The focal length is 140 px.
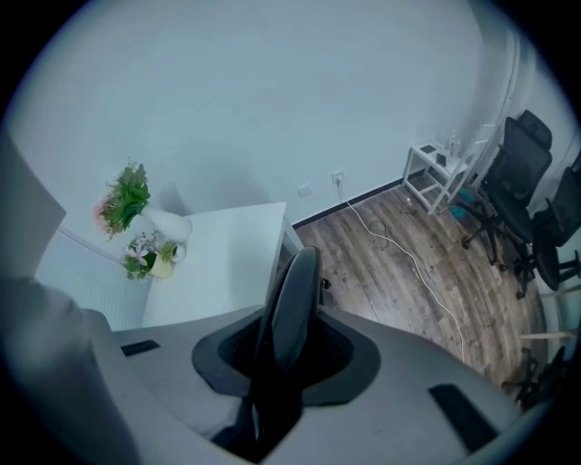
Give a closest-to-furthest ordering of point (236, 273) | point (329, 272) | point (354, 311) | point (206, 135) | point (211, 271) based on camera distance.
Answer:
point (236, 273) < point (211, 271) < point (206, 135) < point (354, 311) < point (329, 272)

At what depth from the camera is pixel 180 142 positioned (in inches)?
17.56

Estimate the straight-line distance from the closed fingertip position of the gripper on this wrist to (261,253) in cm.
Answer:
23.3

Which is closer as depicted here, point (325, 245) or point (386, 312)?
point (386, 312)

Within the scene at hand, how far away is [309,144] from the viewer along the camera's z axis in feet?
2.160

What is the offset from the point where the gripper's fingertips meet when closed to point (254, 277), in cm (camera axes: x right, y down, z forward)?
(-8.0, 4.5, 20.0)

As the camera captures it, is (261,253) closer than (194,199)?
Yes

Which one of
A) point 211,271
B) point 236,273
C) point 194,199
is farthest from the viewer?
point 194,199

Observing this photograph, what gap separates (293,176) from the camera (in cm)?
80.4

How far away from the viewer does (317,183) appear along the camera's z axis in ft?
2.938

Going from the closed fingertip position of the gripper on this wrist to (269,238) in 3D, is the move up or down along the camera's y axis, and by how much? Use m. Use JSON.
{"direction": "up", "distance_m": 0.046}

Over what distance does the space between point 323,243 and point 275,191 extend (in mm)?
567

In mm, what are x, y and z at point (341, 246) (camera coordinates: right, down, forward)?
(396, 87, 1049)

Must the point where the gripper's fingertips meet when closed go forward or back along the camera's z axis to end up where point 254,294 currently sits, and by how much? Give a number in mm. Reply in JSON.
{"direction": "forward", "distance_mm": 180}

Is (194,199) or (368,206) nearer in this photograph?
(194,199)

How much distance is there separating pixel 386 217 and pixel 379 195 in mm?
249

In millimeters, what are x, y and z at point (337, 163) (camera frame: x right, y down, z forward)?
(294, -465, 805)

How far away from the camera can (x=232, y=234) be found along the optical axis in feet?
1.293

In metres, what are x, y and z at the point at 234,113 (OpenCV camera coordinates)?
(-0.242, -0.519, 0.440)

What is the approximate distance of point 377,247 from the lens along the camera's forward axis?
956 millimetres

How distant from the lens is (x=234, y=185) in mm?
737

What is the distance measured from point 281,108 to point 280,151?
0.696 ft

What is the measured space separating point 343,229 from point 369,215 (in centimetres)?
26.4

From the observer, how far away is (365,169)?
89.4 centimetres

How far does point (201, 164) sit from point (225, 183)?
170mm

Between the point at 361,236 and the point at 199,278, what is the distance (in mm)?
1086

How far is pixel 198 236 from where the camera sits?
1.490 ft
